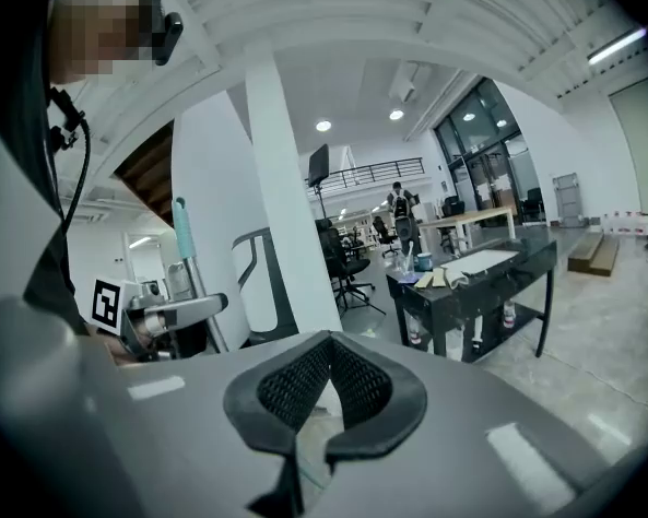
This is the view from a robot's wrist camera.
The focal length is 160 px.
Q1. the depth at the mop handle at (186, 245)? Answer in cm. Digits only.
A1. 20.2

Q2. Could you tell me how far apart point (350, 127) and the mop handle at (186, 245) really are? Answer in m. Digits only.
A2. 7.279

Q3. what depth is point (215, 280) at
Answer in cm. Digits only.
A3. 128.8

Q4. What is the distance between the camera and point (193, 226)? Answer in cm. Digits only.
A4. 113.9

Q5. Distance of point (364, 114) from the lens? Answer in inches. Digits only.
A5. 182.7

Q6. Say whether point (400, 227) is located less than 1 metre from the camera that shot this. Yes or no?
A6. no

